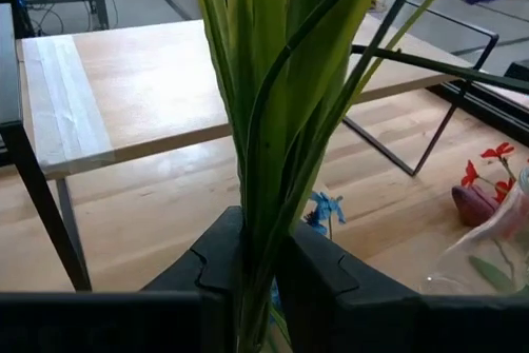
(1) From fingertips to the vase @ (486, 265), what's the distance?
Solution: About 10.0 inches.
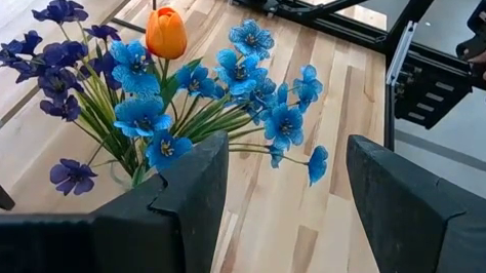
(2) From fingertips to the leaf @ (172, 86), what's the distance?
Solution: About 6.9 inches.
